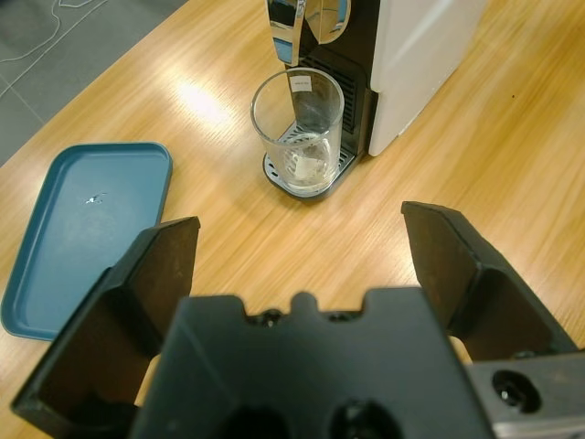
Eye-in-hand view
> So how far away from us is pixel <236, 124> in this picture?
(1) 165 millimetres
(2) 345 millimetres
(2)
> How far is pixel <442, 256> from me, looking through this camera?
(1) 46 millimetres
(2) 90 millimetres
(2)
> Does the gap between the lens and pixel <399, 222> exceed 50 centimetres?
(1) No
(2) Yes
(1)
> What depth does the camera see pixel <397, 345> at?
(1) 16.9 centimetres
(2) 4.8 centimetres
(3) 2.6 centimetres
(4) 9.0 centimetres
(2)
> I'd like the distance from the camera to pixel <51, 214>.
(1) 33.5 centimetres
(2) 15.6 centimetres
(1)
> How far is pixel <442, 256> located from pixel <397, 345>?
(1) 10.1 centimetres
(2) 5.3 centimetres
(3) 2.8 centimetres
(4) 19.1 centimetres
(2)
